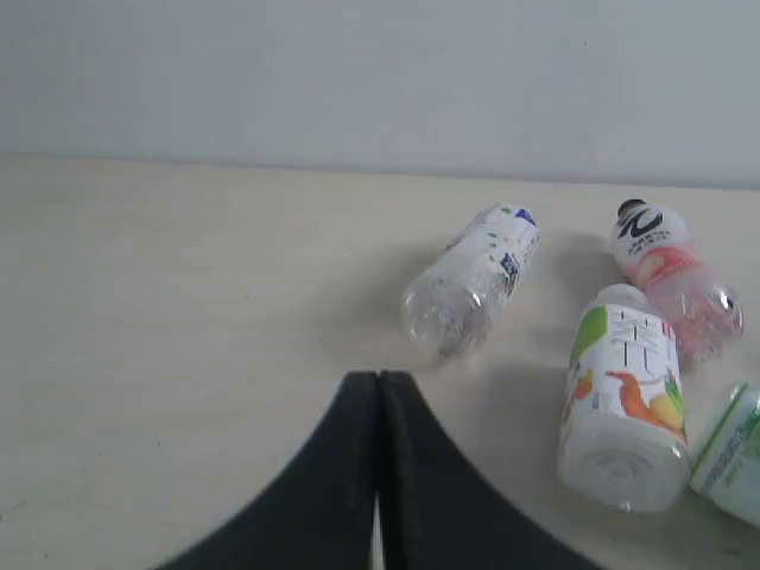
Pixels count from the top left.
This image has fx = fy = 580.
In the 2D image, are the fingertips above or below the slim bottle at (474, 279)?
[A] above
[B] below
[B] below
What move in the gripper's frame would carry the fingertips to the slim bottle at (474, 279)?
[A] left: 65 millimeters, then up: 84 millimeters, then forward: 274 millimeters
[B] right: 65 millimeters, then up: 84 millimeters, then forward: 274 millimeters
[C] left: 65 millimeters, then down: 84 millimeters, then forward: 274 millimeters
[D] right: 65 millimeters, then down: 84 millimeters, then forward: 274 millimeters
[D] right: 65 millimeters, then down: 84 millimeters, then forward: 274 millimeters
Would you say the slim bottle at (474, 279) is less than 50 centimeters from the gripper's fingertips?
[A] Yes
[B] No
[A] Yes
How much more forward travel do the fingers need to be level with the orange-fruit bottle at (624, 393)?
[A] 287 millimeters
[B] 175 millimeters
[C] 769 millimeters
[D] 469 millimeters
[B] 175 millimeters
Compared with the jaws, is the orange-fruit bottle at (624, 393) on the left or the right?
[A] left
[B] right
[B] right
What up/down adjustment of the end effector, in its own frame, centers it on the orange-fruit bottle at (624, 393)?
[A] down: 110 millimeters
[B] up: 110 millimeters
[A] down: 110 millimeters
